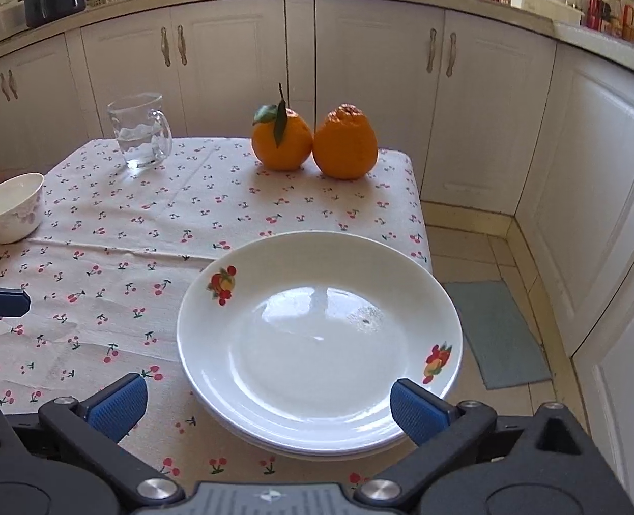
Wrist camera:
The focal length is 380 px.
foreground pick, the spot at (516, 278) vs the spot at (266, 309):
the spot at (266, 309)
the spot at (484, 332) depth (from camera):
98.7 centimeters
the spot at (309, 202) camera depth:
42.5 centimeters
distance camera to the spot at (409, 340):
25.6 centimeters
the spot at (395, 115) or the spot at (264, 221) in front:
the spot at (264, 221)
